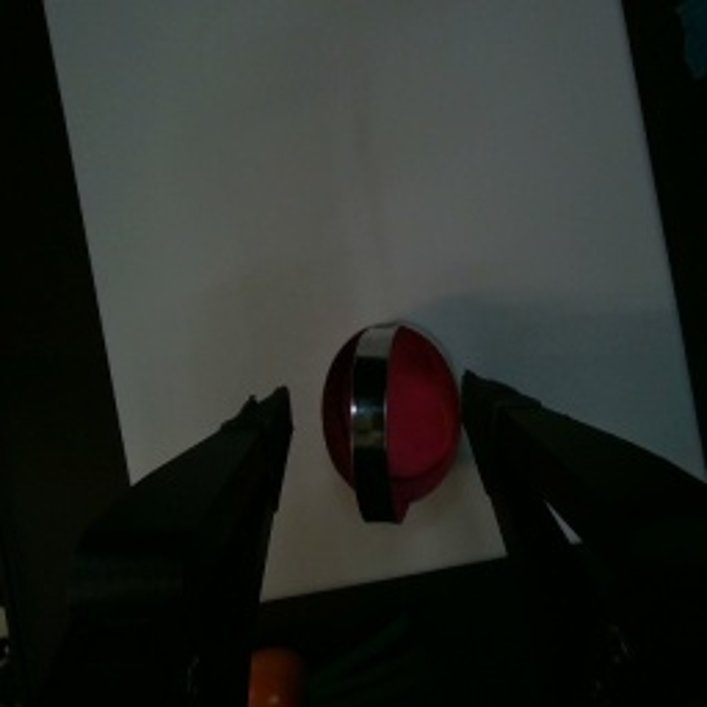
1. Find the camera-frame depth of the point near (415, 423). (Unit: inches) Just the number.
6.9
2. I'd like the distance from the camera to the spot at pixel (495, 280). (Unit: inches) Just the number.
7.5
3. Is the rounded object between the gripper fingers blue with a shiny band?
No, the rounded object with the shiny band is red, not blue.
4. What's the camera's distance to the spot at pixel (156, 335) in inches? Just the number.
9.1
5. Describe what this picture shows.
In a dim scene, two dark gripper fingers are positioned on either side of a rounded red object with a shiny metallic band, above a pale flat sheet or board, with part of an orange object visible at the bottom edge.
